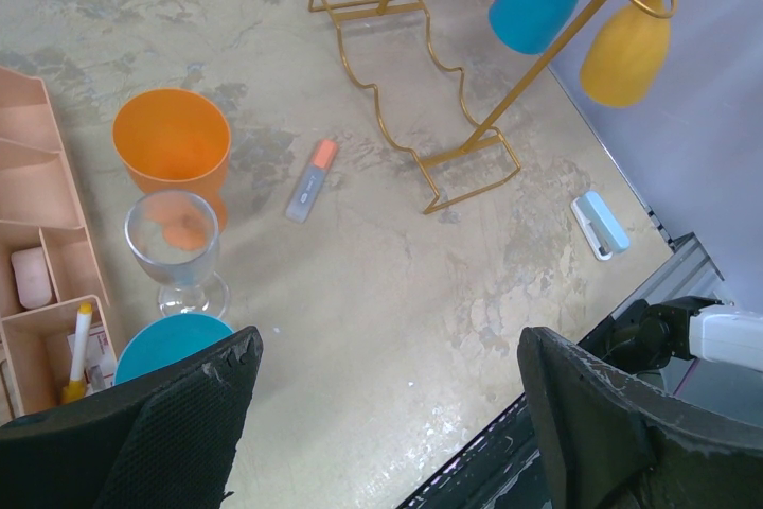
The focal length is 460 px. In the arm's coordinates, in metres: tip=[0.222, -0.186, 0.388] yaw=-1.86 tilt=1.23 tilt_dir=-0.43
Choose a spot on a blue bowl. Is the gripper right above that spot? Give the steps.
Blue bowl: pixel (180, 334)
Going straight down, the gripper lands at: (282, 406)
Offset right in the picture ≈ -0.090 m
Offset up in the picture ≈ 0.038 m
Picture right, in the arm's axes = (cos(yaw), sin(yaw)) = (cos(-1.86), sin(-1.86)) = (-0.285, -0.958)
Picture up, in the arm's axes = (-sin(yaw), cos(yaw)) = (0.958, -0.285)
Move = offset right × picture right + offset up × picture up = -0.090 × (-0.285, -0.958) + 0.038 × (0.958, -0.285) = (0.062, 0.075) m
Goal = tip + move = (0.222, -0.186) + (0.062, 0.075) = (0.284, -0.111) m
Distance to move = √(0.062² + 0.075²) = 0.097 m
Lined up (within 0.02 m)? 0.097 ≥ 0.02, so no
